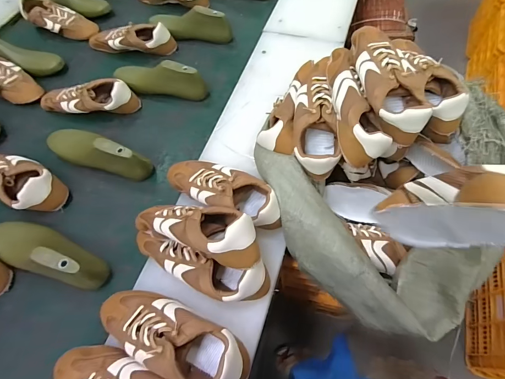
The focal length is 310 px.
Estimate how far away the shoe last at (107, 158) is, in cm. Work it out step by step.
Edge pixels: (47, 139), (154, 168)
True span: about 25.4 cm
Apparent span = sqrt((154 - 47)^2 + (168 - 139)^2) = 111 px
Distance from the camera = focal length * true span / apparent span = 310 * 25.4 / 111 = 70.9 cm
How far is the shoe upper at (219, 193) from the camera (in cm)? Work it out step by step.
Edge pixels: (168, 169), (280, 213)
True span: about 23.7 cm
Apparent span = sqrt((280 - 168)^2 + (213 - 169)^2) = 120 px
Distance from the camera = focal length * true span / apparent span = 310 * 23.7 / 120 = 61.2 cm
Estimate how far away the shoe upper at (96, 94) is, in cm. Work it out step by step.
Edge pixels: (40, 100), (140, 100)
True span: about 26.1 cm
Apparent span = 140 - 40 = 100 px
Distance from the camera = focal length * true span / apparent span = 310 * 26.1 / 100 = 80.9 cm
